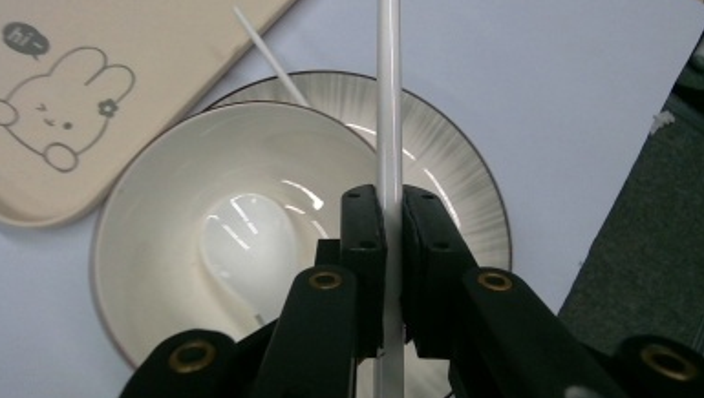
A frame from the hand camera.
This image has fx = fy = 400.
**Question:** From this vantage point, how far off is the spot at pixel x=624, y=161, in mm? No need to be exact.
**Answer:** 256 mm

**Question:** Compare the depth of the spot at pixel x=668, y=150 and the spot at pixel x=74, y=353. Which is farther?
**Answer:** The spot at pixel x=668, y=150

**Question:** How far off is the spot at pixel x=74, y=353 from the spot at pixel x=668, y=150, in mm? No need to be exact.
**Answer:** 1318 mm

